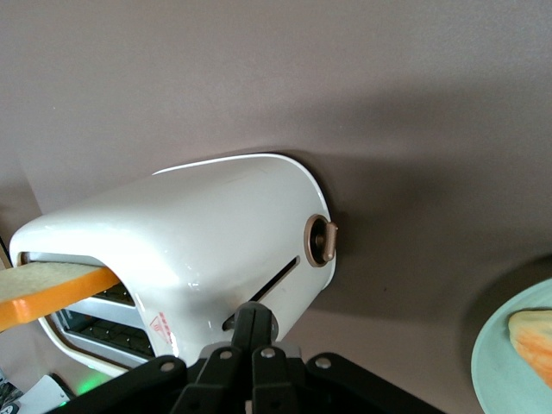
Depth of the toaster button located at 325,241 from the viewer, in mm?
About 249 mm
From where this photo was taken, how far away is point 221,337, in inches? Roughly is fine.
About 7 in
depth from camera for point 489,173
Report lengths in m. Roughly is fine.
About 0.22 m
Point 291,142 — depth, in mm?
About 285 mm
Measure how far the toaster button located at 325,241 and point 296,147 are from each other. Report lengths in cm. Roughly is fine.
About 9 cm
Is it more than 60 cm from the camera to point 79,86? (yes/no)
No
